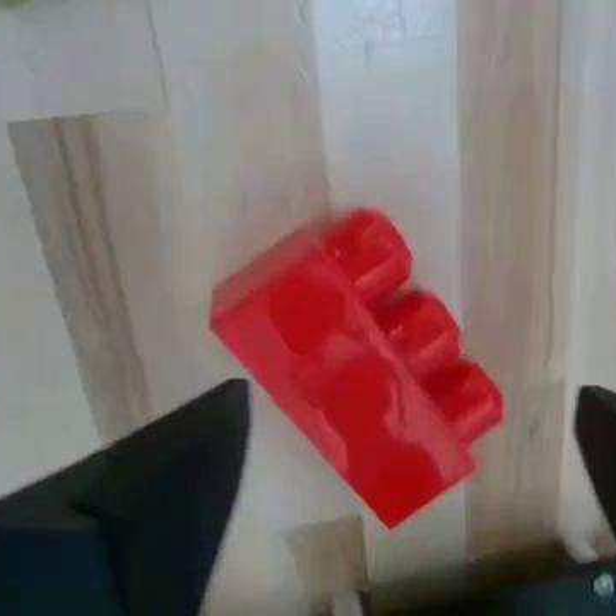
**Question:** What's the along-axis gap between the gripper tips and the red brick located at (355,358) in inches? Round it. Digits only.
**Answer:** 2

